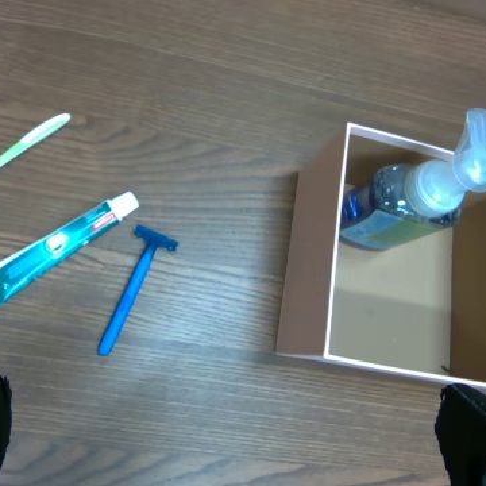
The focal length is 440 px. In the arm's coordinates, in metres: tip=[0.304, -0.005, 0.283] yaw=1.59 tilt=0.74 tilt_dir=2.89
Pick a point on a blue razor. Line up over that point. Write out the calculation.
Blue razor: at (158, 240)
Going straight down, the gripper lands at: (142, 365)
Error right in the image ≈ 0.008 m
Error up in the image ≈ 0.107 m
Image right, in the arm's axes = (cos(yaw), sin(yaw)) = (cos(1.59), sin(1.59)) = (-0.019, 1.000)
Image up, in the arm's axes = (-sin(yaw), cos(yaw)) = (-1.000, -0.019)
Move = error right · image right + error up · image up = 0.008 · (-0.019, 1.000) + 0.107 · (-1.000, -0.019) = (-0.107, 0.006) m
Goal = tip + move = (0.304, -0.005) + (-0.107, 0.006) = (0.197, 0.001) m
Length of the move = √((-0.107)² + 0.006²) = 0.107 m
Lined up already (within 0.02 m)? 0.107 ≥ 0.02, so no
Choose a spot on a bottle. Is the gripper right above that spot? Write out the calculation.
Bottle: at (407, 204)
Going straight down, the gripper lands at: (142, 365)
Error right in the image ≈ 0.189 m
Error up in the image ≈ 0.125 m
Image right, in the arm's axes = (cos(yaw), sin(yaw)) = (cos(1.59), sin(1.59)) = (-0.019, 1.000)
Image up, in the arm's axes = (-sin(yaw), cos(yaw)) = (-1.000, -0.019)
Move = error right · image right + error up · image up = 0.189 · (-0.019, 1.000) + 0.125 · (-1.000, -0.019) = (-0.129, 0.187) m
Goal = tip + move = (0.304, -0.005) + (-0.129, 0.187) = (0.175, 0.182) m
Length of the move = √((-0.129)² + 0.187²) = 0.227 m
Lined up (within 0.02 m)? 0.227 ≥ 0.02, so no
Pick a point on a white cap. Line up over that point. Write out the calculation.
White cap: at (124, 203)
Going straight down, the gripper lands at: (142, 365)
Error right in the image ≈ -0.023 m
Error up in the image ≈ 0.135 m
Image right, in the arm's axes = (cos(yaw), sin(yaw)) = (cos(1.59), sin(1.59)) = (-0.019, 1.000)
Image up, in the arm's axes = (-sin(yaw), cos(yaw)) = (-1.000, -0.019)
Move = error right · image right + error up · image up = -0.023 · (-0.019, 1.000) + 0.135 · (-1.000, -0.019) = (-0.135, -0.026) m
Goal = tip + move = (0.304, -0.005) + (-0.135, -0.026) = (0.169, -0.031) m
Length of the move = √((-0.135)² + (-0.026)²) = 0.137 m
Lined up already (within 0.02 m)? 0.137 ≥ 0.02, so no
